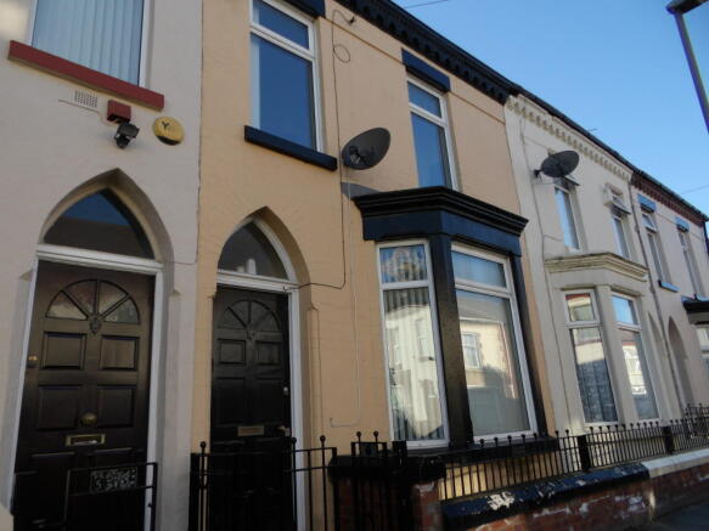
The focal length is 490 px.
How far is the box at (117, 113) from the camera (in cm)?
379.0
